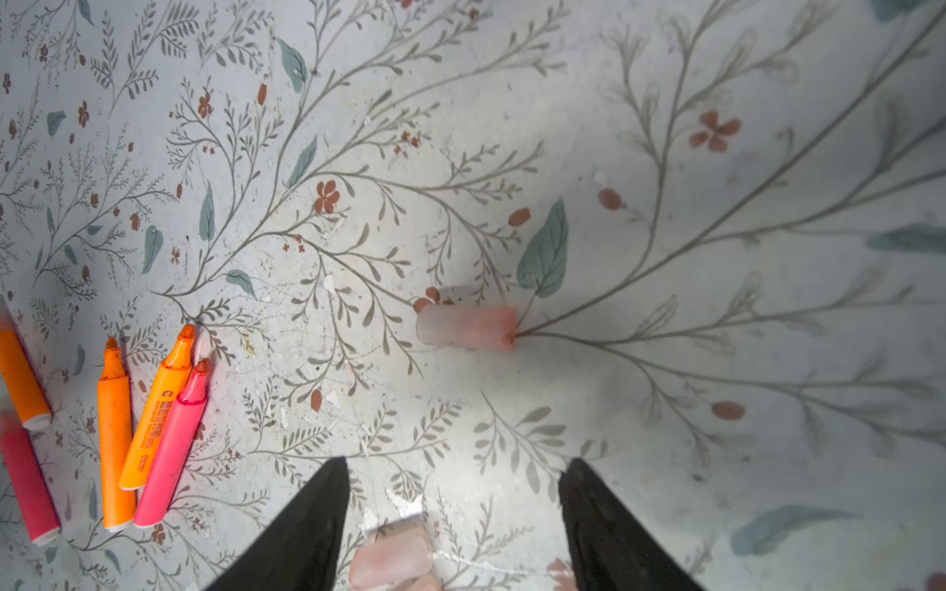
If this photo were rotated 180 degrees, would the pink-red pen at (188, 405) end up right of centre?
Yes.

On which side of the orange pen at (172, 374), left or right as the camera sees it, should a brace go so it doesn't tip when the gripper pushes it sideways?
Left.

